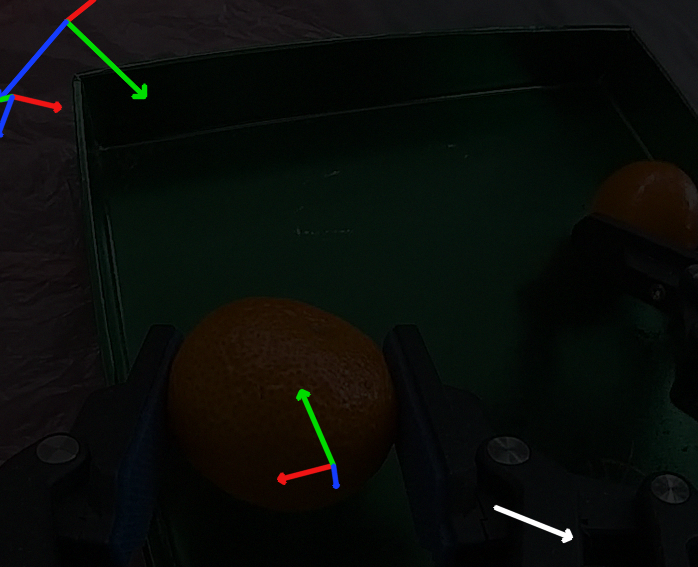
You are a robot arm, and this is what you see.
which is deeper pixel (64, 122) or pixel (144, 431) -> pixel (64, 122)
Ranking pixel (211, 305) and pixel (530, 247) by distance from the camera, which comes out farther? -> pixel (530, 247)
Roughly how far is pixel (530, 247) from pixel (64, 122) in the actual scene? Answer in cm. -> 16.0
